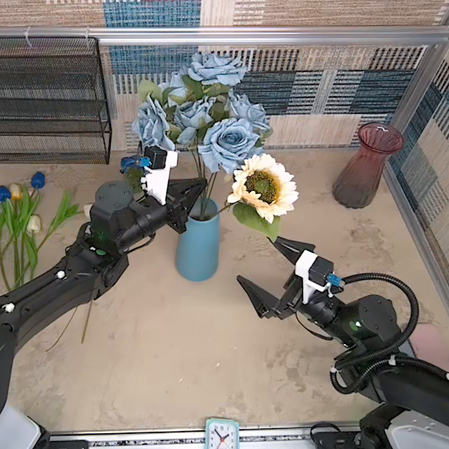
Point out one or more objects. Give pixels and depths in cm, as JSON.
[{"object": "black wire shelf rack", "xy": [21, 100], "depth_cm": 112.1}, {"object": "red ribbed glass vase", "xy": [357, 187], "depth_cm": 106.9}, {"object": "small teal alarm clock", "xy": [221, 436], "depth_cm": 75.7}]
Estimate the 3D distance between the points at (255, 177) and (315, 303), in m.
0.23
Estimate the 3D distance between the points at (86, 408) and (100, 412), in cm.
2.9
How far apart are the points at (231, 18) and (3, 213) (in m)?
0.72
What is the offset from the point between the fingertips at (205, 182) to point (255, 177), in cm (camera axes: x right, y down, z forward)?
5.8, -0.2, -15.6
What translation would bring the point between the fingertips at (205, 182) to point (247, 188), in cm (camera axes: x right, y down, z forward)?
4.6, 1.4, -16.2
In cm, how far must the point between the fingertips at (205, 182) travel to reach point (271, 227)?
18.1
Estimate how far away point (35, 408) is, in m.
0.81
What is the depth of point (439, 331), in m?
0.89
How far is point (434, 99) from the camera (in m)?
1.06
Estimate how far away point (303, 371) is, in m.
0.85
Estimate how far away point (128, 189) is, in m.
0.64
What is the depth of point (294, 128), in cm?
123.4
